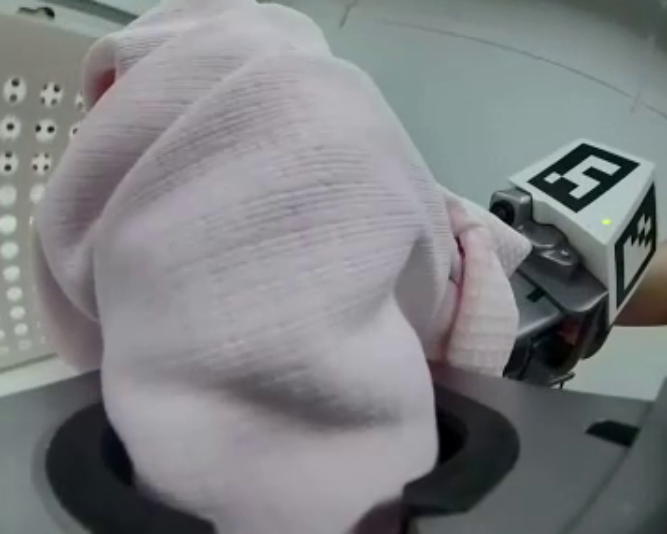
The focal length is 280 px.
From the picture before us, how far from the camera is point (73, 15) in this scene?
1.464 m

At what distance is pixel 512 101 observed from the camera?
69.16 inches

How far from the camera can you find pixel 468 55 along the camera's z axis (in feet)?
5.966

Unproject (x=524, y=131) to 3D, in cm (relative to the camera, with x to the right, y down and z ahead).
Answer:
(144.0, -91.9, 177.4)

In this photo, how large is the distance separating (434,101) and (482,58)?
0.530 m

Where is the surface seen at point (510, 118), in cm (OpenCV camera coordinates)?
(136.8, -103.4, 179.6)

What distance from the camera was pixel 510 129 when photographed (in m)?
1.817

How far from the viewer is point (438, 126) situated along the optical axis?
208.2 cm

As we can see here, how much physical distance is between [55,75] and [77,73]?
2.6 centimetres

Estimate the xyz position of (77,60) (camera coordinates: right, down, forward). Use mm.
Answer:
(-265, -210, 169)

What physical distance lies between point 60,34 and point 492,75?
8.383ft

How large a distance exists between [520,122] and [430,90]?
0.758 metres

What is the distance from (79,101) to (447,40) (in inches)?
105.92

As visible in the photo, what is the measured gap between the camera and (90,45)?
0.560 ft

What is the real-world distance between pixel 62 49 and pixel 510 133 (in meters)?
2.438

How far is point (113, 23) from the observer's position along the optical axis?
184.3 cm

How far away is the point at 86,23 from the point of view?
162.8 cm

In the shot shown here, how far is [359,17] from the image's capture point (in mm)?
2165
